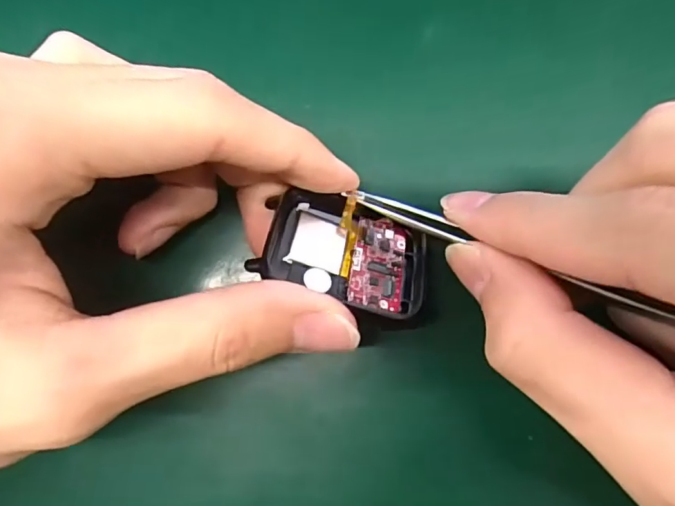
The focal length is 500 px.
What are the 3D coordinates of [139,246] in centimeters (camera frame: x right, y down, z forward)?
(-5.5, -0.2, 13.9)

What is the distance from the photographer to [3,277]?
9.8 centimetres

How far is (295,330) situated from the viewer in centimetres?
11.7

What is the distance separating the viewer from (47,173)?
0.299ft

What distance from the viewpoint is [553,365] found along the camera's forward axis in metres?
0.103

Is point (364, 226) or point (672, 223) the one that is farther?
point (364, 226)

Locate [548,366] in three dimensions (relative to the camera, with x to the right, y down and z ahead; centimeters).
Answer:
(4.3, 2.3, 10.3)

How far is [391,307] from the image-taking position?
0.132 m

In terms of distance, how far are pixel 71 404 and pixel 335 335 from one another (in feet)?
0.186

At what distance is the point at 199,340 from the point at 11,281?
3.8 centimetres

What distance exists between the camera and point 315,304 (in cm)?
11.7

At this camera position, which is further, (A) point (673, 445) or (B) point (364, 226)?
(B) point (364, 226)

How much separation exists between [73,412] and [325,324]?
5.5 cm

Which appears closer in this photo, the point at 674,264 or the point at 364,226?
the point at 674,264

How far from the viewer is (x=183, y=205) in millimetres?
143

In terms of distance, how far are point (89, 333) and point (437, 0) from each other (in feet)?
0.609

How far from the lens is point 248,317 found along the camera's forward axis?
11.2 centimetres

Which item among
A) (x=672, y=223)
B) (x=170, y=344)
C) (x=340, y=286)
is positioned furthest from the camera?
(x=340, y=286)

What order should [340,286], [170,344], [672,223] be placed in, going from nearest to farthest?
[672,223], [170,344], [340,286]

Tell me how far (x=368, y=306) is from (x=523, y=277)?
0.128 feet

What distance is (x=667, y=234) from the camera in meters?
0.086

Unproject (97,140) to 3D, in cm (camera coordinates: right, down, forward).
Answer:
(-4.5, -2.1, 9.5)

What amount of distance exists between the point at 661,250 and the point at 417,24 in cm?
16.2
